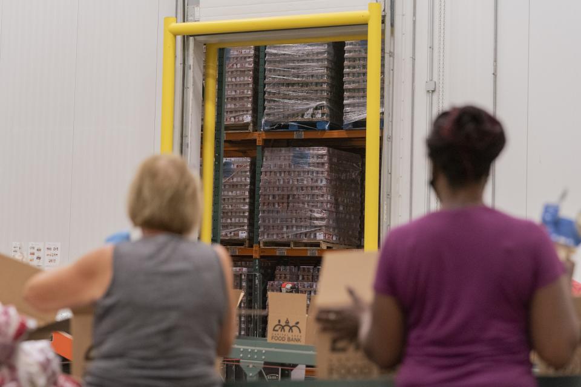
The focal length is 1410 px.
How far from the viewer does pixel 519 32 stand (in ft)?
30.8

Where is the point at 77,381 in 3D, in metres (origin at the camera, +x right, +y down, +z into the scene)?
(-0.65, 0.57, 4.32)

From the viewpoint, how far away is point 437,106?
960cm

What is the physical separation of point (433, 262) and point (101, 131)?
780cm

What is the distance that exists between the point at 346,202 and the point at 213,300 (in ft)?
33.2

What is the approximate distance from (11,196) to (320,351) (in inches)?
299

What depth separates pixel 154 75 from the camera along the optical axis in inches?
424

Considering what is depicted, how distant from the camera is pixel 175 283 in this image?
347 centimetres

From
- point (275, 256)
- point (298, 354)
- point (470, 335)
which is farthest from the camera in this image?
point (275, 256)

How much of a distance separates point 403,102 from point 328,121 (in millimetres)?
3790

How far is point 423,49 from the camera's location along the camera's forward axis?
31.9ft

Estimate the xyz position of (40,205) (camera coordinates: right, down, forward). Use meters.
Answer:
(-1.95, 0.10, 11.07)

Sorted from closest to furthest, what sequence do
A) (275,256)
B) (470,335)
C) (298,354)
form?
(470,335) → (298,354) → (275,256)

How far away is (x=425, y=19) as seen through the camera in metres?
9.74

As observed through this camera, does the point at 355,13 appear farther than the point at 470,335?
Yes

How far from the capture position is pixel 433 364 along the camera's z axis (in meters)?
3.26

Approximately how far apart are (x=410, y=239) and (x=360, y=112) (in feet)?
32.1

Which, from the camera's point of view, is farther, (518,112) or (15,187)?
(15,187)

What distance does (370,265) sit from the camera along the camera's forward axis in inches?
161

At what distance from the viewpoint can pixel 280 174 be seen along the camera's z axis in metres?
13.6

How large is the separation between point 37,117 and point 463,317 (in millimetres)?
8370

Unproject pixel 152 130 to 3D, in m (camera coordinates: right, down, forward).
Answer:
(-1.05, -0.48, 10.74)

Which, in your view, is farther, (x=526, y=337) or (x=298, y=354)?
(x=298, y=354)
